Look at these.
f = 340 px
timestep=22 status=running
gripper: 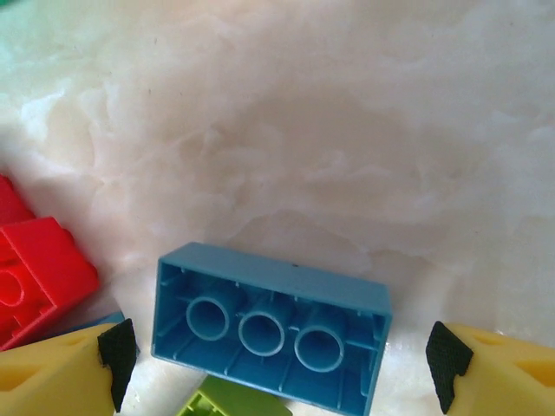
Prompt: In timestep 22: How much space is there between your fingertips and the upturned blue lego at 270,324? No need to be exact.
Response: 10 mm

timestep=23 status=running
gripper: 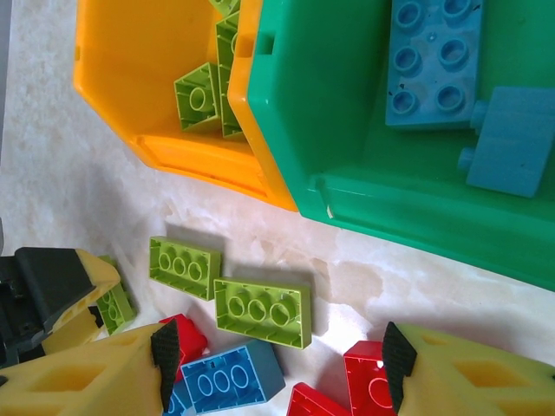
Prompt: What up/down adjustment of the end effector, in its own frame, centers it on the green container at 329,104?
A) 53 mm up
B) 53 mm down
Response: A

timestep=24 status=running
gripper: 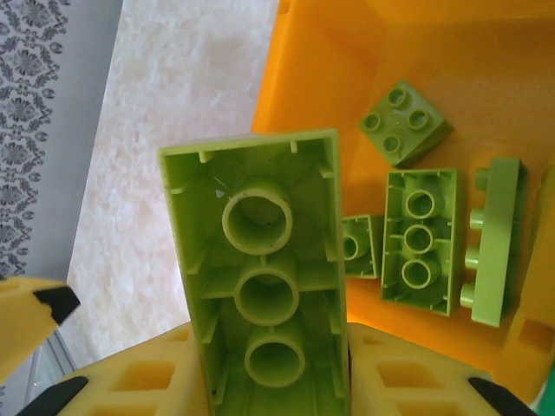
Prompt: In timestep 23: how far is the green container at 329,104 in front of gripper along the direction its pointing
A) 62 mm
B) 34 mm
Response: A

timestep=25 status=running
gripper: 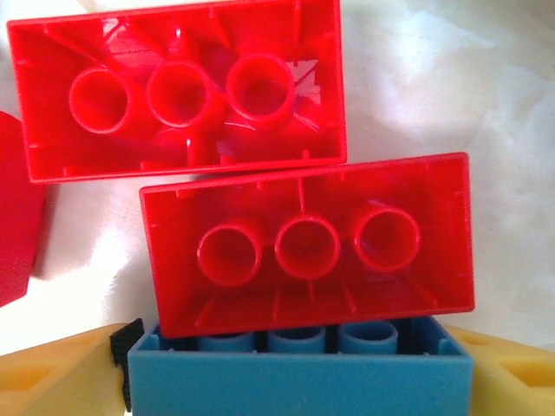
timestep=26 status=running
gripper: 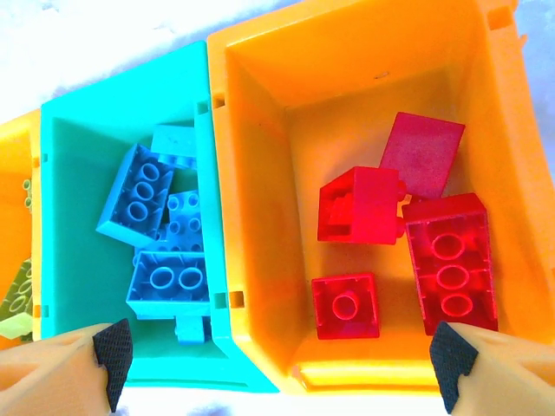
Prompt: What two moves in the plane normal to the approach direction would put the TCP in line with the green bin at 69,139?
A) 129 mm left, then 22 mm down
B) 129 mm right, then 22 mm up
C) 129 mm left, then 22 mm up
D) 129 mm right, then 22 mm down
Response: C

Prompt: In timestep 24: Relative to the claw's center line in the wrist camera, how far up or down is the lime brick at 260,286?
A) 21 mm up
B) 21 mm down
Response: A

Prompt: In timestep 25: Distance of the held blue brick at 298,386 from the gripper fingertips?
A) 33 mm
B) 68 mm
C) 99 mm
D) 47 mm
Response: A

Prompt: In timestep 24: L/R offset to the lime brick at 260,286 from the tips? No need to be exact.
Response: 5 mm left

